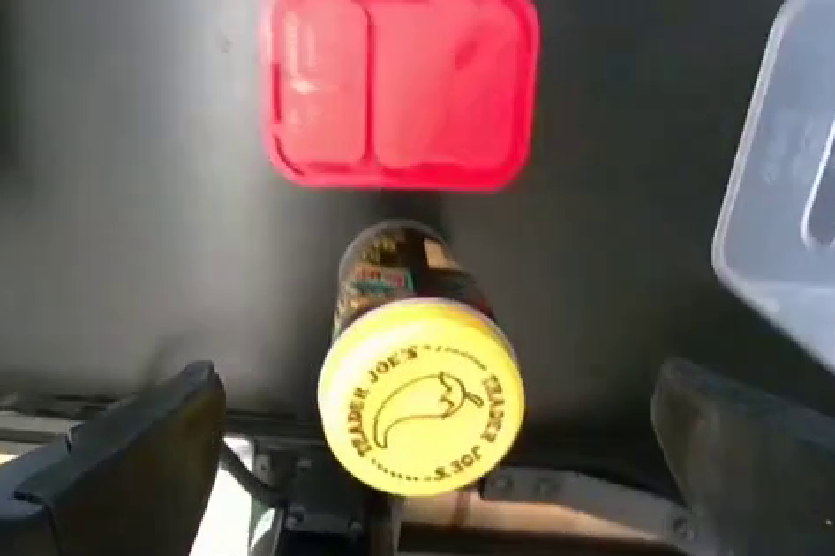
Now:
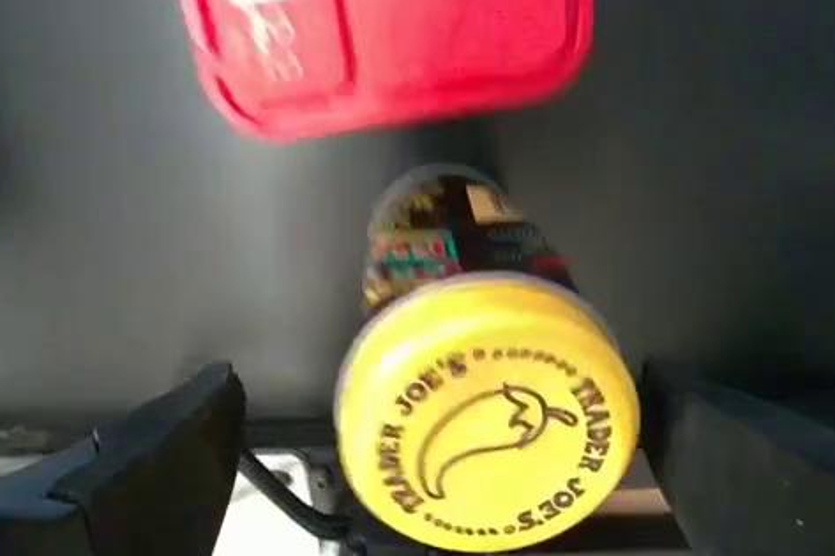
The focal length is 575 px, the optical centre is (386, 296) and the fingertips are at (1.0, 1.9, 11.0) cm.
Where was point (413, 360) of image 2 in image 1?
[383, 346]
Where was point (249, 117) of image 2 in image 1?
[292, 167]
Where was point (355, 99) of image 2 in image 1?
[367, 169]
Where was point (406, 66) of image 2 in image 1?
[407, 154]
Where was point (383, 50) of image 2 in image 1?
[392, 141]
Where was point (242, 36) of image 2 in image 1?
[298, 113]
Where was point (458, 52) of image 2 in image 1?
[441, 150]
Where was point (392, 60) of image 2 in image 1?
[397, 149]
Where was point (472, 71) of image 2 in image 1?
[449, 164]
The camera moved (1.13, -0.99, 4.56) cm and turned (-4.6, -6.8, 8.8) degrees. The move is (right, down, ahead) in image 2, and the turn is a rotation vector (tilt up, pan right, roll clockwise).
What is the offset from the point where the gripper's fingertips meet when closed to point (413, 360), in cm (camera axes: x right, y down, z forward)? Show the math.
In image 1: (383, 346)
Lens distortion: small
With the camera's turn undone = (383, 346) rotated by (4.6, 6.8, -8.8) degrees = (455, 295)
Shift in y = 295 - 360 = -65 px
Pixels from centre = 295 - 296 = -1 px
Depth = (focal length * move down - pixels from centre * move ahead) / shift = (575 * (-0.99) - (-1) * 4.56) / (-65) = (-569.25 - (-4.56)) / (-65) = -564.69 / (-65) = 8.7 cm
Right of the camera = (x - centre x) * depth / focal length = (413 - 386) * 8.7 / 575 = 0.4 cm
Down from the camera = (y - centre y) * depth / focal length = (360 - 296) * 8.7 / 575 = 1.0 cm
Offset = (right, down, depth) - fingertips = (0.4, 1.0, 8.7) - (1.0, 1.9, 11.0) = (-0.6, -0.9, -2.3) cm
Is that point where the fingertips would close? maybe
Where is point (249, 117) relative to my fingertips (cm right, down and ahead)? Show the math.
In image 1: (292, 167)
Lens distortion: small
With the camera's turn undone = (292, 167) rotated by (4.6, 6.8, -8.8) degrees = (337, 131)
Shift in x = 337 - 249 = 88 px
Pixels from centre = 337 - 386 = -49 px
Depth = (focal length * move right - pixels from centre * move ahead) / shift = (575 * 1.13 - (-49) * 4.56) / 88 = (649.75 - (-223.44)) / 88 = 873.19 / 88 = 9.9 cm
Right of the camera = (x - centre x) * depth / focal length = (249 - 386) * 9.9 / 575 = -2.4 cm
Down from the camera = (y - centre y) * depth / focal length = (117 - 296) * 9.9 / 575 = -3.1 cm
Offset = (right, down, depth) - fingertips = (-2.4, -3.1, 9.9) - (1.0, 1.9, 11.0) = (-3.4, -5.0, -1.1) cm
Is that point where the fingertips would close? no
